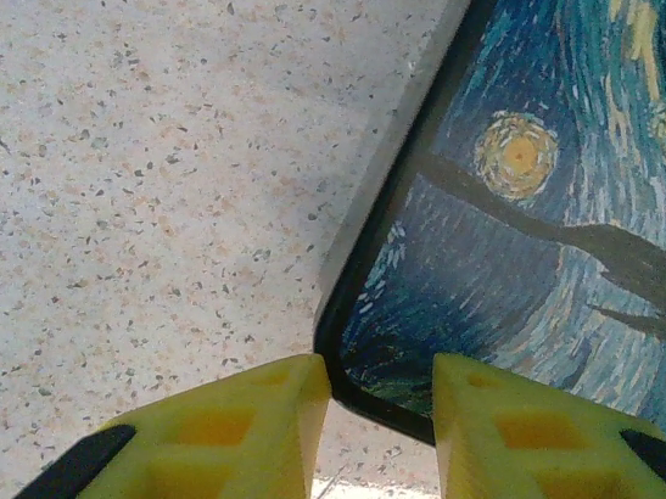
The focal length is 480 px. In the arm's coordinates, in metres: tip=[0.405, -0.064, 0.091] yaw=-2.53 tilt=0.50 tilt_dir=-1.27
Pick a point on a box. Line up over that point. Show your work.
Box: at (563, 160)
Spot straight below the gripper: (374, 380)
Gap right in the picture: about 0.038 m
Gap up in the picture: about 0.043 m
Picture right, in the arm's axes = (cos(yaw), sin(yaw)) = (cos(-2.53), sin(-2.53)) = (-0.819, -0.574)
Picture up, in the arm's axes = (-sin(yaw), cos(yaw)) = (0.574, -0.819)
Move = gap right * picture right + gap up * picture up = 0.038 * (-0.819, -0.574) + 0.043 * (0.574, -0.819) = (-0.006, -0.057) m
Goal = tip + move = (0.405, -0.064) + (-0.006, -0.057) = (0.399, -0.121) m
Length of the move = sqrt((-0.006)^2 + (-0.057)^2) = 0.057 m
Lined up already (within 0.02 m)? 0.057 >= 0.02, so no
